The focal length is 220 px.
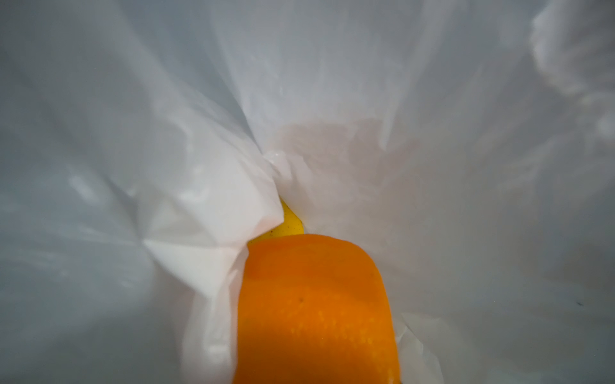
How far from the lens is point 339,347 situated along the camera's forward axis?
4.7 centimetres

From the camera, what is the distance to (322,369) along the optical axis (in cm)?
5.2

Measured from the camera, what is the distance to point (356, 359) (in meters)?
0.05

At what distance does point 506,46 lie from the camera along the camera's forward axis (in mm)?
58
